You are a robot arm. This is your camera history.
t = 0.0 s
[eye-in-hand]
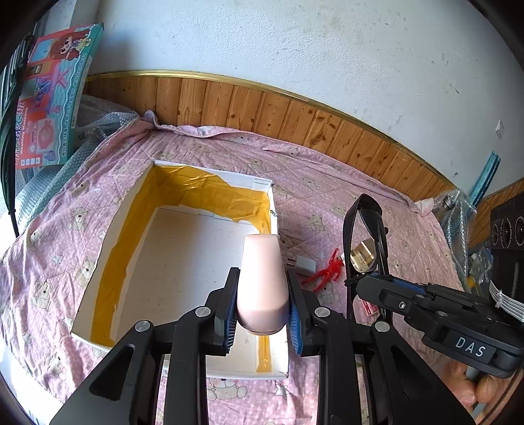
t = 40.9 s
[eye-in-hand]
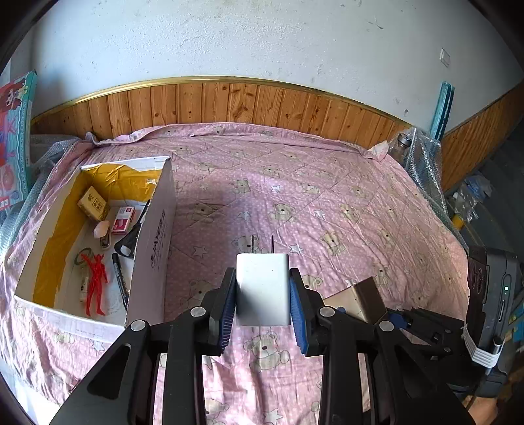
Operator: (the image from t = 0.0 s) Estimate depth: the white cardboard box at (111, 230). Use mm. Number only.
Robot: 218
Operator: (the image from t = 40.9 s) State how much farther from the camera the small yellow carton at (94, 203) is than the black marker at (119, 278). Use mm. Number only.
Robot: 53
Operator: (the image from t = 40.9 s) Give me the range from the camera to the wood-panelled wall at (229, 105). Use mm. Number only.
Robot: 603
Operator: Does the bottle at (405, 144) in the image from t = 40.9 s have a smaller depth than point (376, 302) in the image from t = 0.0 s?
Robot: No.
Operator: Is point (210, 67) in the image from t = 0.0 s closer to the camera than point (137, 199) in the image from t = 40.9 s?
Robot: No.
